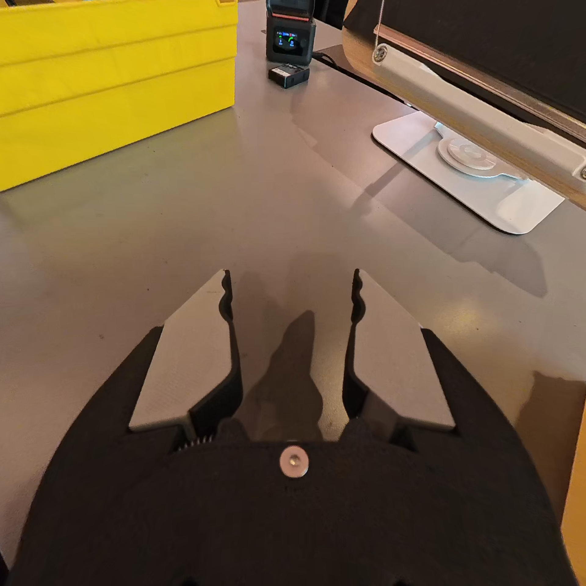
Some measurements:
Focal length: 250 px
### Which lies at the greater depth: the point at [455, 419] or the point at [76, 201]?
the point at [76, 201]

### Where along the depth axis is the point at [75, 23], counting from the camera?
about 174 millimeters

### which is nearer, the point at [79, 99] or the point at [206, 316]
the point at [206, 316]

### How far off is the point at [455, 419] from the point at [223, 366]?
about 64 millimeters

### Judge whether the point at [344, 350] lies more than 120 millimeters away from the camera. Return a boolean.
true

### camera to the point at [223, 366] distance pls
about 75 millimeters

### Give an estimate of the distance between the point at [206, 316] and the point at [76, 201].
about 216 millimeters

